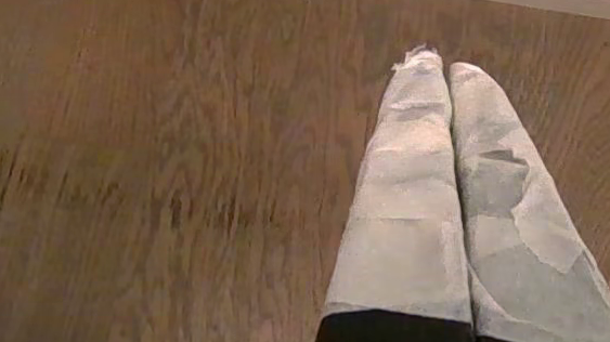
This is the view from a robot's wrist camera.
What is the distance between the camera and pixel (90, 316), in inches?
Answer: 28.2 in
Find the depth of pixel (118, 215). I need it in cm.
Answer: 73.8 cm
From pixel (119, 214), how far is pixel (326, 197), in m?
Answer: 0.211 m
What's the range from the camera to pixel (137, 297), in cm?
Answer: 72.0 cm
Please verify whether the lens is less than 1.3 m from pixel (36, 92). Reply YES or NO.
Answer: YES
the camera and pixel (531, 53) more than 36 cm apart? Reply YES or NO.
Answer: YES
